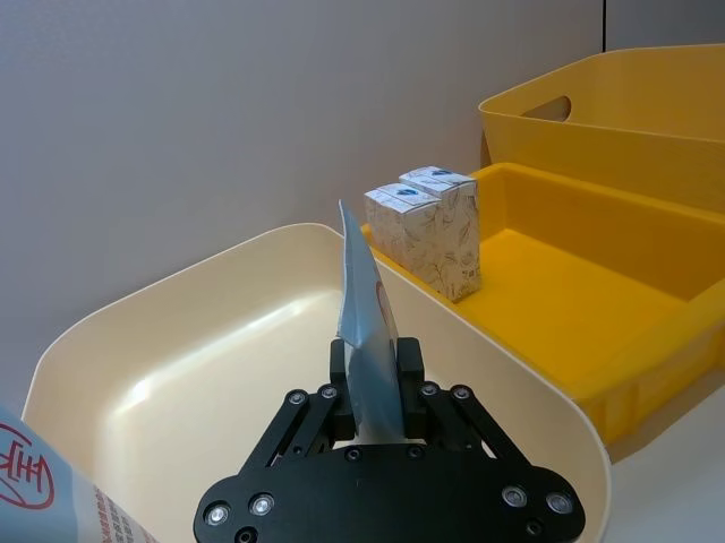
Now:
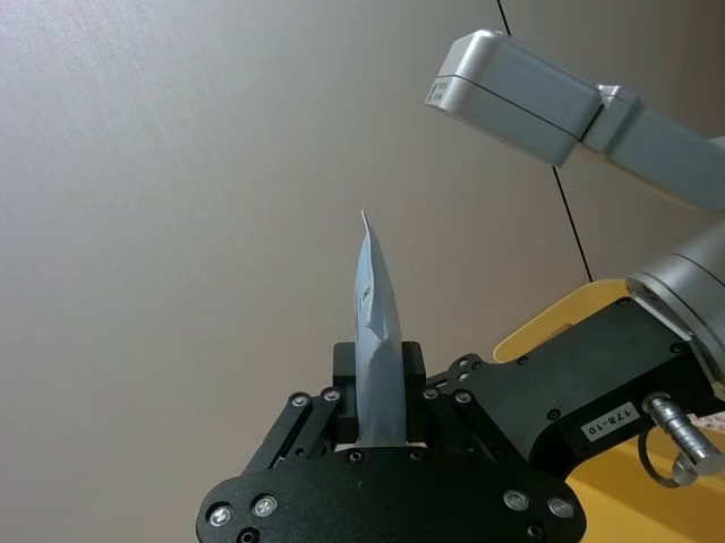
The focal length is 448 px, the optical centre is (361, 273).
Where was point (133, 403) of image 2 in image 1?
[35, 53]
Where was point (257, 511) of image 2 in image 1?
on the gripper
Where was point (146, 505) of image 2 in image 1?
[64, 187]
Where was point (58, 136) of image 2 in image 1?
out of view
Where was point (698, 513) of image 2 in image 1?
[659, 249]
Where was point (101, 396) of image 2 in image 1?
out of view
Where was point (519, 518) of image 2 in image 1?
on the gripper
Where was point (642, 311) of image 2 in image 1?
out of view
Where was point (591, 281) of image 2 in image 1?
[604, 53]
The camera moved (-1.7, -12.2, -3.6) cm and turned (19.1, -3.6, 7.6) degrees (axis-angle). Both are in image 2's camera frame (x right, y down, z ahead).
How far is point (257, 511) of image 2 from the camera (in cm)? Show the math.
Match in image 1: it moves with the camera, so can't triangulate
Depth ≈ 10.3 cm
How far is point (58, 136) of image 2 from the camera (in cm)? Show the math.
Match in image 1: out of view, so can't triangulate
Depth ≈ 34.3 cm
